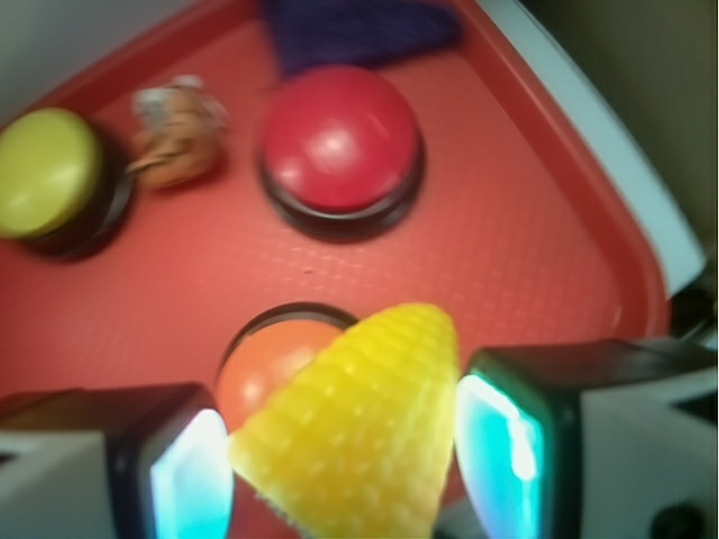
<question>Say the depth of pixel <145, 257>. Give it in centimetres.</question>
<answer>~20.2 centimetres.</answer>
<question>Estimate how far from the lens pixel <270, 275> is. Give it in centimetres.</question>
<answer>~19.8 centimetres.</answer>
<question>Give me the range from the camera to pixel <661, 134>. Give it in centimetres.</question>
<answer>~19.1 centimetres.</answer>
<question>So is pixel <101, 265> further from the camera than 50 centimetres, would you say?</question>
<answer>No.</answer>
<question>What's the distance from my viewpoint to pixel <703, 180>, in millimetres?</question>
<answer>~180 millimetres.</answer>
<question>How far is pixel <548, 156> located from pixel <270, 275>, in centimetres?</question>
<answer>~16.5 centimetres.</answer>
